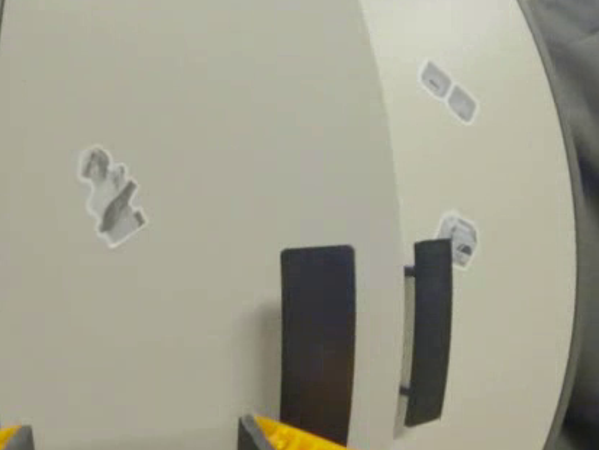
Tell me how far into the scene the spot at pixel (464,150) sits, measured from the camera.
37.1 centimeters
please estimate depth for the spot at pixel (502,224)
37.4 centimeters
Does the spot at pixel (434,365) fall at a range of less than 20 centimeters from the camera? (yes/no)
no
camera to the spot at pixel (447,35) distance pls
38.9 centimeters
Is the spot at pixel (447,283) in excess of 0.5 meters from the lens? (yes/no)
no
